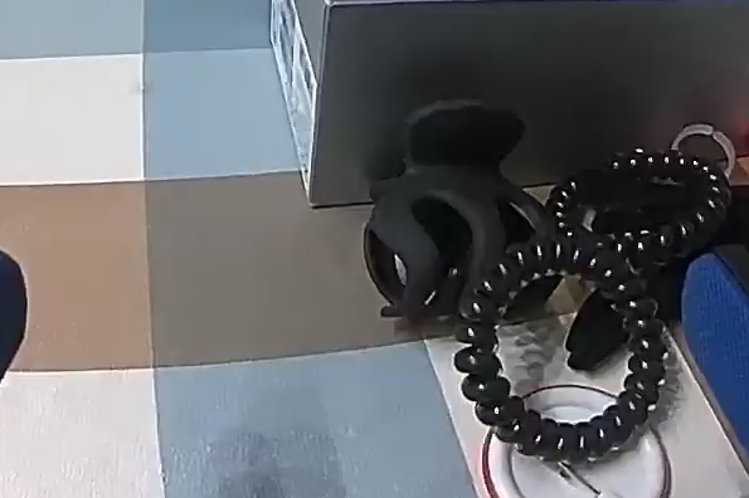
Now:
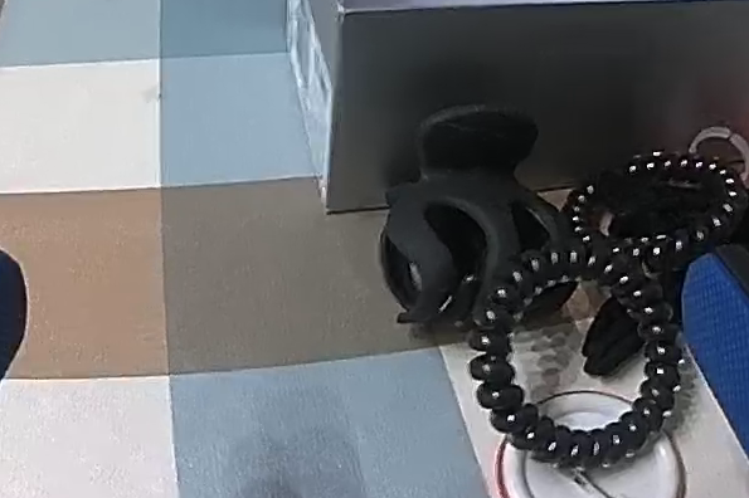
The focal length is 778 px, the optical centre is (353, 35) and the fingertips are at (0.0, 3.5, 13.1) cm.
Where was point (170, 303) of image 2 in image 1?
[155, 297]
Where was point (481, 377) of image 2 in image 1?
[467, 370]
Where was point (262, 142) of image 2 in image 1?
[246, 136]
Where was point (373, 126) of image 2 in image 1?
[358, 120]
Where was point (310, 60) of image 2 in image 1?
[294, 56]
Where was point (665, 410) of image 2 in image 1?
[649, 404]
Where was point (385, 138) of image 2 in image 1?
[371, 133]
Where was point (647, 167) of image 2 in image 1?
[630, 164]
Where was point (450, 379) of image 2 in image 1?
[435, 372]
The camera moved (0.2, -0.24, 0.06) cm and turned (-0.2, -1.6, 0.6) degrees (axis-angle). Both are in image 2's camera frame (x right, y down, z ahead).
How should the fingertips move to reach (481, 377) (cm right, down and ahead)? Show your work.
Same point in image 1: (467, 370)
Lens distortion: too large to triangulate
Depth ≈ 15.4 cm
Right of the camera ≈ 2.7 cm
Down from the camera ≈ 7.4 cm
Offset = (right, down, depth) - fingertips = (2.7, 7.4, 15.4) - (0.0, 3.5, 13.1) = (2.7, 3.9, 2.3) cm
Would the fingertips close on that exact spot? no
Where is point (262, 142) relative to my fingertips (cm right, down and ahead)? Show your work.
Same point in image 1: (246, 136)
Lens distortion: small
Without the rotation = (246, 136) rotated by (0.2, 1.6, -0.6) degrees = (269, 134)
Shift in y = 134 - 142 = -8 px, too small to triangulate
Depth ≈ 23.3 cm
Right of the camera = (x - centre x) × depth / focal length = (262 - 353) × 23.3 / 778 = -2.7 cm
Down from the camera = (y - centre y) × depth / focal length = (142 - 35) × 23.3 / 778 = 3.2 cm
Offset = (right, down, depth) - fingertips = (-2.7, 3.2, 23.3) - (0.0, 3.5, 13.1) = (-2.7, -0.3, 10.2) cm
Would the fingertips close on that exact spot? no
